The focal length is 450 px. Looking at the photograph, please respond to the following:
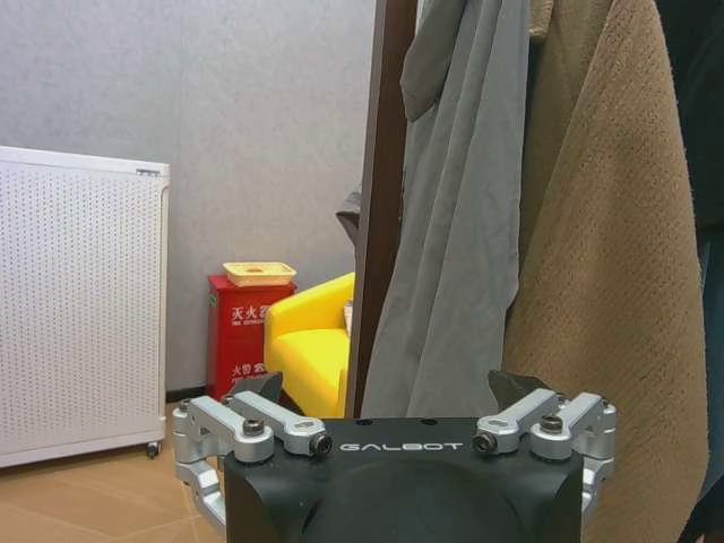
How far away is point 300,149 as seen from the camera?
204.1 centimetres

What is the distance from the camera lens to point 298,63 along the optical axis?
1.95 m

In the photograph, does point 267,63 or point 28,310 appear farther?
point 267,63

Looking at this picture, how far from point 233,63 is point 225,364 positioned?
1241 millimetres

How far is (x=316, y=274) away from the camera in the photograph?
7.203ft

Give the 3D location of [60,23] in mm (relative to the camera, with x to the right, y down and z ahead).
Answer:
(-1041, -875, 1521)

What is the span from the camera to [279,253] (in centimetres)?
209.7

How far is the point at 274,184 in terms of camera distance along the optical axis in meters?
2.02

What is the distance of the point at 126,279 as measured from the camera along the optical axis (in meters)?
1.44

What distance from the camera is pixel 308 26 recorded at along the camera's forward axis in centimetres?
193.7

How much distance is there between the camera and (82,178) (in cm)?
132.5

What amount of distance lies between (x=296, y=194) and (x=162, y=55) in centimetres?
75.5

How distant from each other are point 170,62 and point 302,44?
0.57 m

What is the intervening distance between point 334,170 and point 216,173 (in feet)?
1.80

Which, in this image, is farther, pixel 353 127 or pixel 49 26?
pixel 353 127

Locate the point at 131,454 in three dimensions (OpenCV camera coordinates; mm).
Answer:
(-827, 629, 1580)

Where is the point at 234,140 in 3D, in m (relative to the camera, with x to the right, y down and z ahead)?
(-0.549, -0.584, 1.894)

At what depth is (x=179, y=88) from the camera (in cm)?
174.5

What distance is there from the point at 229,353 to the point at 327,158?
99.4 centimetres

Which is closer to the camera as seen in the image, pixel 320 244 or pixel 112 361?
pixel 112 361

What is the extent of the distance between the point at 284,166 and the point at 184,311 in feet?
2.55
